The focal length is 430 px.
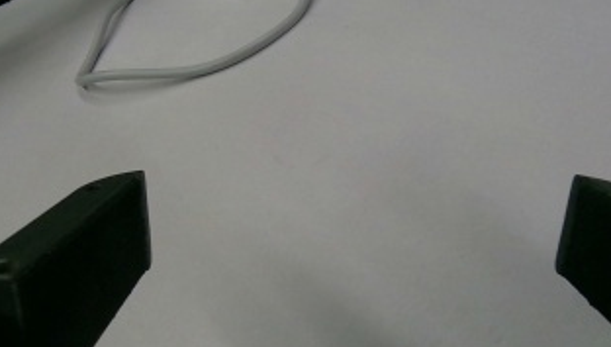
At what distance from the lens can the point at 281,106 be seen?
0.818 feet

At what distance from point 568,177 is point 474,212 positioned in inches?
1.62

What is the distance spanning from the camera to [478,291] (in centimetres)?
15.7

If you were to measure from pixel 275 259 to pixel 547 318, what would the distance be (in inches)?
4.16

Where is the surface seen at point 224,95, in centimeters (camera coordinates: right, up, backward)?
(-5.2, 5.0, -27.1)

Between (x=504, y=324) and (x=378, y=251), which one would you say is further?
(x=378, y=251)

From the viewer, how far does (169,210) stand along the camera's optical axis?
224mm

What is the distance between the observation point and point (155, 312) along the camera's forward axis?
0.190 metres

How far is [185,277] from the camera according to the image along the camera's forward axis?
197mm

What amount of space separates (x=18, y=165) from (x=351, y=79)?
8.96 inches

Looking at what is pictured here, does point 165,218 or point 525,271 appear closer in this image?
point 525,271

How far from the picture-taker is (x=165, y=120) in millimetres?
271

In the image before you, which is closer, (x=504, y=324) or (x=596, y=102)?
(x=504, y=324)

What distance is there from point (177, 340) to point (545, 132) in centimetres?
18.3

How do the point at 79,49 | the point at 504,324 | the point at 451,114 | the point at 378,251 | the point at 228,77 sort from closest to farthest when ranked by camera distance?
1. the point at 504,324
2. the point at 378,251
3. the point at 451,114
4. the point at 228,77
5. the point at 79,49

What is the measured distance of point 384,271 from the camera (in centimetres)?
17.2

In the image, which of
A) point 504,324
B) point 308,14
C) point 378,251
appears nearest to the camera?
point 504,324

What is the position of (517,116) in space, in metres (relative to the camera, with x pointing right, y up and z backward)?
(0.101, 0.027, -0.199)

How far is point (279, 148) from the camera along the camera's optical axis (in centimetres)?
22.9

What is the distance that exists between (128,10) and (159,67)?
0.122 metres

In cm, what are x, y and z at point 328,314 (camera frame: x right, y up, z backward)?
(0.9, -5.5, -16.9)

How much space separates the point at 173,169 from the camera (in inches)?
9.52

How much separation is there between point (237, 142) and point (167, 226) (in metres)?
0.059
